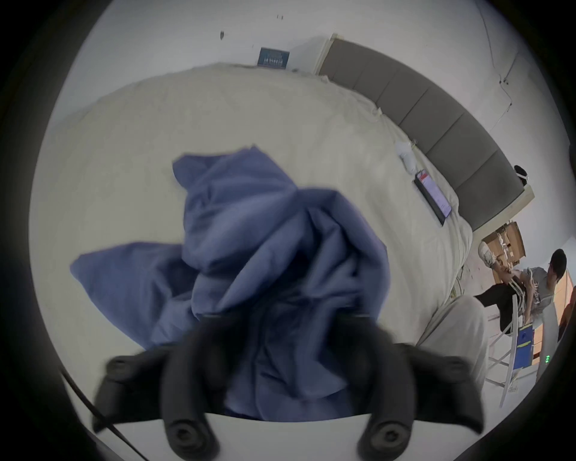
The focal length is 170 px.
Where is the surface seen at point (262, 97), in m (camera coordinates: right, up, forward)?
(-0.064, 0.331, 0.334)

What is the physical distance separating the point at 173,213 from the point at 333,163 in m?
0.259

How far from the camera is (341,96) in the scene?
20.01 inches

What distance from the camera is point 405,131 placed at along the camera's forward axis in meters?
0.476

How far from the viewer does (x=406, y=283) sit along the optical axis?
0.228m

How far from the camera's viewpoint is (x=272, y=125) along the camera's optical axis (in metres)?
0.281

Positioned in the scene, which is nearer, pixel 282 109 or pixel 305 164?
pixel 305 164

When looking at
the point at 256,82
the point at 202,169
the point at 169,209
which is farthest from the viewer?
the point at 256,82

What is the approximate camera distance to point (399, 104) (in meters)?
0.447

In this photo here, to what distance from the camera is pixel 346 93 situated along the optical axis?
537mm

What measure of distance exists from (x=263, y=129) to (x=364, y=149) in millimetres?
238

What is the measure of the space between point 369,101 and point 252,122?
596mm

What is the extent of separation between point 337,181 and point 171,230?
0.247m

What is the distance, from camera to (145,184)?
0.537 feet

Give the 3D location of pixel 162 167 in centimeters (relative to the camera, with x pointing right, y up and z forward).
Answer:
(-17.2, 8.8, 18.1)

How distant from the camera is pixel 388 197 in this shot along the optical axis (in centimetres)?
29.9

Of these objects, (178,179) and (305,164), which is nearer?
(178,179)

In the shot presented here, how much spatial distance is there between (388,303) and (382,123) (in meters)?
0.612

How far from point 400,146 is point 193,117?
0.556 m

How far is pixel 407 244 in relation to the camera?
0.866 ft

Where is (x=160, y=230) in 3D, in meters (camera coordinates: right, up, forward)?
(-0.139, 0.001, 0.151)

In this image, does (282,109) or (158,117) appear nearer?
(158,117)

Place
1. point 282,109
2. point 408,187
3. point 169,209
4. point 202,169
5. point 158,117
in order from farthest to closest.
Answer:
point 408,187
point 282,109
point 158,117
point 202,169
point 169,209
